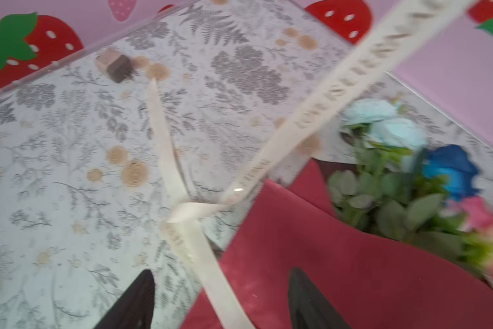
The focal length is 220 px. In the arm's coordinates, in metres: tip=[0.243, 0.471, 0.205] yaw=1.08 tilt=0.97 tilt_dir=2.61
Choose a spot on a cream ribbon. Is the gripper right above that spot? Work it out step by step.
Cream ribbon: pixel (437, 0)
Going straight down, the gripper lands at: (210, 283)
Gap right in the picture ≈ 0.099 m
Gap up in the picture ≈ 0.107 m
Picture right, in the arm's axes = (cos(yaw), sin(yaw)) = (cos(1.08), sin(1.08)) = (0.471, 0.882)
Picture up, in the arm's axes = (-sin(yaw), cos(yaw)) = (-0.882, 0.471)
Move = gap right × picture right + gap up × picture up = 0.099 × (0.471, 0.882) + 0.107 × (-0.882, 0.471) = (-0.048, 0.138) m
New position = tip + move = (0.243, 0.471) + (-0.048, 0.138) = (0.195, 0.609) m
Length of the move = √((-0.048)² + 0.138²) = 0.146 m
Lined up (within 0.02 m)? 0.146 ≥ 0.02, so no
